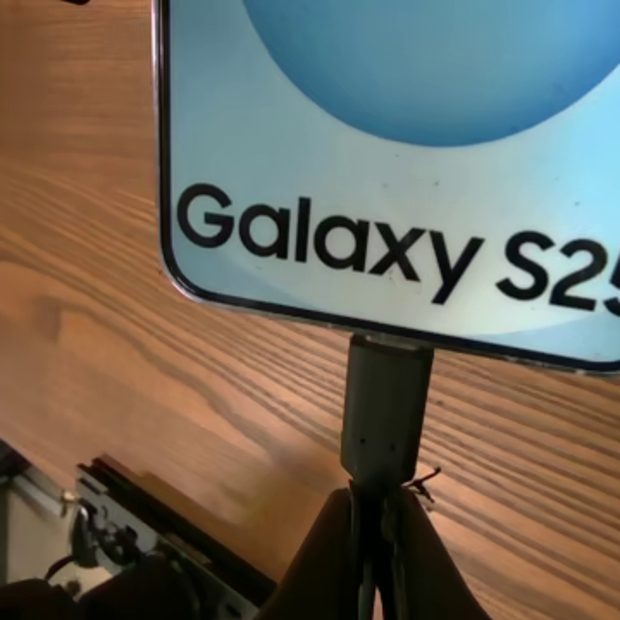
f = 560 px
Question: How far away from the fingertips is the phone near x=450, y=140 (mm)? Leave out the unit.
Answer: 63

